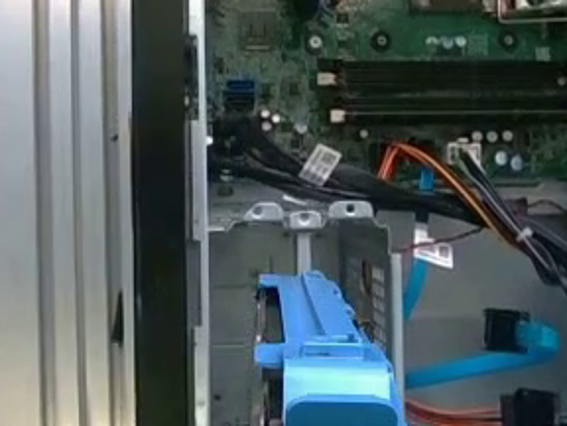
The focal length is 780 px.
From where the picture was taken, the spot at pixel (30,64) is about 45.0 cm away.
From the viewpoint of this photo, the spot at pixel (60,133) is 45.2 cm away.
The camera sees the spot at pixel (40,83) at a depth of 45.2 cm.
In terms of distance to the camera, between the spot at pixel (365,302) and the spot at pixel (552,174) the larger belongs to the spot at pixel (552,174).
